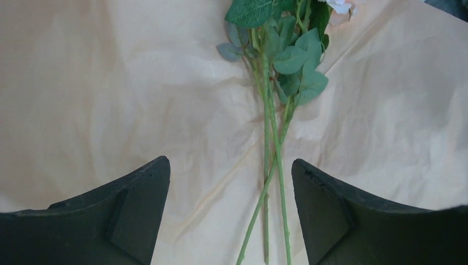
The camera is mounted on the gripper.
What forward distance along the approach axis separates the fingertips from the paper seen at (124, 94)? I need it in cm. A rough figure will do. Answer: Still 11 cm.
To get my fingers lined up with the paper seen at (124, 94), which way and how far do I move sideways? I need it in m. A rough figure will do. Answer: 0.11 m to the left, roughly.
